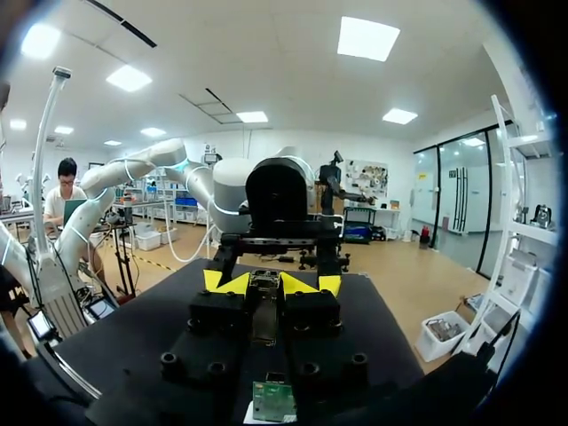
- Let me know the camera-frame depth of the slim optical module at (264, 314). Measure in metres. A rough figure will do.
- Close to 0.1 metres.
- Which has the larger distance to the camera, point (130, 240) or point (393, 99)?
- Point (130, 240) is deeper.
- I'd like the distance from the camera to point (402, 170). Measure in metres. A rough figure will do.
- Around 3.7 metres.
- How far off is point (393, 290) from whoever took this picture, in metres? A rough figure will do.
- About 1.6 metres from the camera.
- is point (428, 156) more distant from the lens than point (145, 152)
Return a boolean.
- True
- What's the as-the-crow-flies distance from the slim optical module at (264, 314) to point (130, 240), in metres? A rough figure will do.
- Roughly 3.4 metres.
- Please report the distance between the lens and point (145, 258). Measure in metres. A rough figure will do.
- Depth: 2.2 metres.
